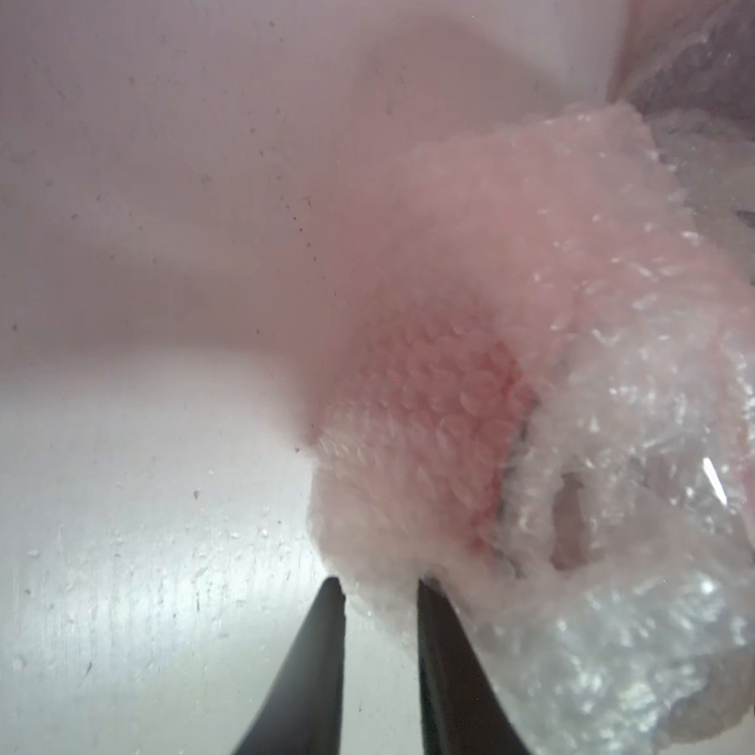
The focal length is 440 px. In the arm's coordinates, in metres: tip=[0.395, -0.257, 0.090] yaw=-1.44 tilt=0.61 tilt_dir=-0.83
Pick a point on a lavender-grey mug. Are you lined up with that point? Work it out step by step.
Lavender-grey mug: at (750, 63)
Where the gripper would land if it went straight down: (279, 486)
Gap right in the picture ≈ 0.155 m
Gap up in the picture ≈ 0.139 m
Picture right, in the arm's axes = (cos(yaw), sin(yaw)) = (cos(-1.44), sin(-1.44)) = (0.130, -0.991)
Picture up, in the arm's axes = (-sin(yaw), cos(yaw)) = (0.991, 0.130)
Move = gap right × picture right + gap up × picture up = 0.155 × (0.130, -0.991) + 0.139 × (0.991, 0.130) = (0.158, -0.136) m
New position = tip + move = (0.395, -0.257) + (0.158, -0.136) = (0.553, -0.393) m
Length of the move = √(0.158² + (-0.136)²) = 0.208 m
Lined up (within 0.02 m)? 0.208 ≥ 0.02, so no
